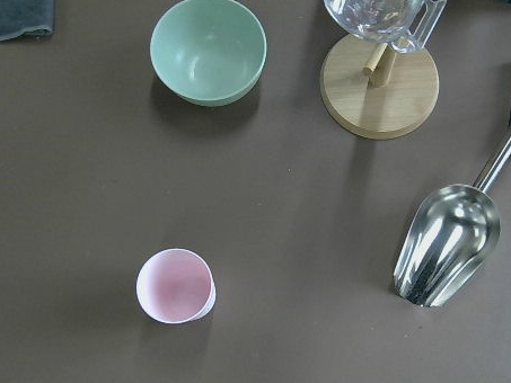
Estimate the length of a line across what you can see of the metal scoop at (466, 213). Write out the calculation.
Physical size: about 8.7 cm
Edge pixels: (438, 190), (497, 239)
Size in the image = sqrt((497 - 438)^2 + (239 - 190)^2) = 77 px
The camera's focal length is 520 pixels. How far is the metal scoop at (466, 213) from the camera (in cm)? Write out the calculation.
Distance = focal length * physical size / size in the image = 520 * 8.7 / 77 = 58.8 cm
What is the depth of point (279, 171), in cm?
63.8
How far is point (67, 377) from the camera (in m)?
0.584
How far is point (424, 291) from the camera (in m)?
0.602
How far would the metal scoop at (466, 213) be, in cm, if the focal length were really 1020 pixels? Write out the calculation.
Distance = focal length * physical size / size in the image = 1020 * 8.7 / 77 = 115.2 cm
